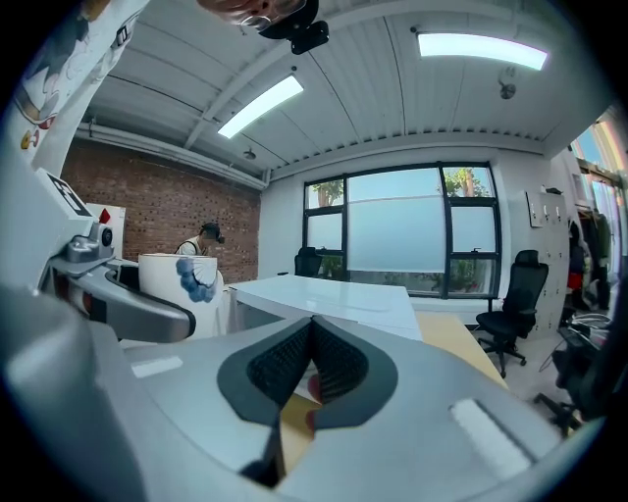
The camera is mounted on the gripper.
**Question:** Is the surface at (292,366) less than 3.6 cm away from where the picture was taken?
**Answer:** Nope.

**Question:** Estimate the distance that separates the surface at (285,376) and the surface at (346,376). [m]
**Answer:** Estimated: 0.037 m.

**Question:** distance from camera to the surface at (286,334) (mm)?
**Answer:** Depth: 78 mm.

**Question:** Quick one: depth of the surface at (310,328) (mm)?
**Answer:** Its depth is about 94 mm.

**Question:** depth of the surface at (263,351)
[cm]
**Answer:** I'd say 6.0 cm.

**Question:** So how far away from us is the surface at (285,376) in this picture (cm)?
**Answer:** It's roughly 7.2 cm from the lens.

